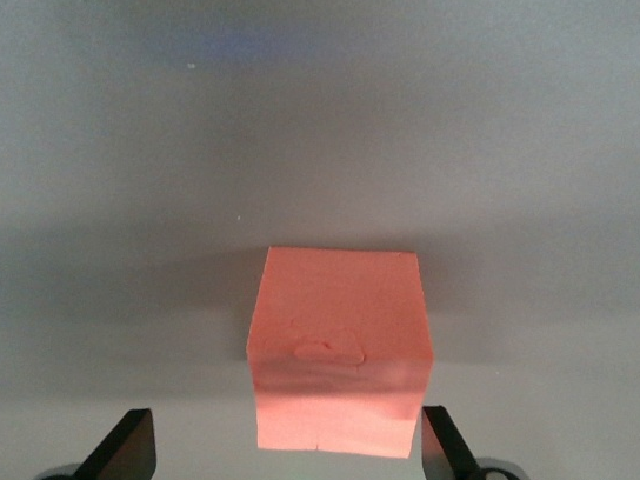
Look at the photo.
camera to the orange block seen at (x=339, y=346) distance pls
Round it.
15 centimeters.
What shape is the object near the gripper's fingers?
It is shaped like a block or cube.
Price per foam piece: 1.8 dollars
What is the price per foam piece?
The price is 1.8 dollars per foam piece.
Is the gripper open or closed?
The gripper is open.
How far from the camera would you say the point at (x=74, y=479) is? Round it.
11 centimeters.
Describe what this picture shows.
A reddish-orange block sits on a plain grey surface, with two dark gripper fingers visible at the bottom edge.
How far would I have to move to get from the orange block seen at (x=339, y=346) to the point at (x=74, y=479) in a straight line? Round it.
8 centimeters.
